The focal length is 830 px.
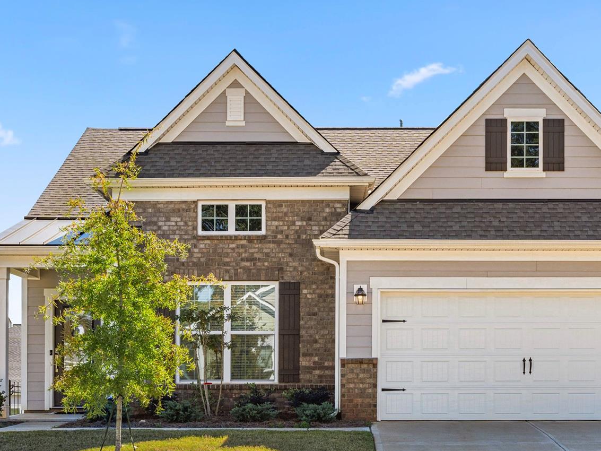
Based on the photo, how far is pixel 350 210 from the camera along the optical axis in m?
16.7

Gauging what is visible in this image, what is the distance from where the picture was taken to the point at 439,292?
1419 centimetres

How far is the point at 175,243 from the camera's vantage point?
35.8 ft

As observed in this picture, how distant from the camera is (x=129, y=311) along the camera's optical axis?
10.0 meters

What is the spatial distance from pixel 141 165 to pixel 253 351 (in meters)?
4.21

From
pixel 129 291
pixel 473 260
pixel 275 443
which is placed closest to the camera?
pixel 129 291

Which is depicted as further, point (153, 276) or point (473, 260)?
point (473, 260)

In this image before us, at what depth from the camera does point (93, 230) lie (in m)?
10.3

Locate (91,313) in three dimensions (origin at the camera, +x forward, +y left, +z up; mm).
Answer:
(10236, 2547, -1077)

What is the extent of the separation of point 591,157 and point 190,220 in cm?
771

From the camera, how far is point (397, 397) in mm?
14122

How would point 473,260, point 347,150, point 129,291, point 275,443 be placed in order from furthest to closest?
point 347,150, point 473,260, point 275,443, point 129,291

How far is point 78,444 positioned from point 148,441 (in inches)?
40.5

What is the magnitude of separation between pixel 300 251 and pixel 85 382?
653 centimetres

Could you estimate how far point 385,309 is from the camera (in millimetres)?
14289

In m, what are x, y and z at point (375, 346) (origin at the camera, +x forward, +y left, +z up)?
(14.13, -1.29, -2.08)

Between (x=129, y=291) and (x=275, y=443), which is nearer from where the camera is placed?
(x=129, y=291)

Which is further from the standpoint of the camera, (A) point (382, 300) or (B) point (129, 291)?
(A) point (382, 300)

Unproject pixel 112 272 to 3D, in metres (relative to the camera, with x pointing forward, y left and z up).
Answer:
(10.16, 2.28, -0.58)

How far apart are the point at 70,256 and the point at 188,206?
5807mm

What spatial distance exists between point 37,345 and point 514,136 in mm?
10407

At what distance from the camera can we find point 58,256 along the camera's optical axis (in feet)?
34.7

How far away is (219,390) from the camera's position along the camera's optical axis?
1513 cm
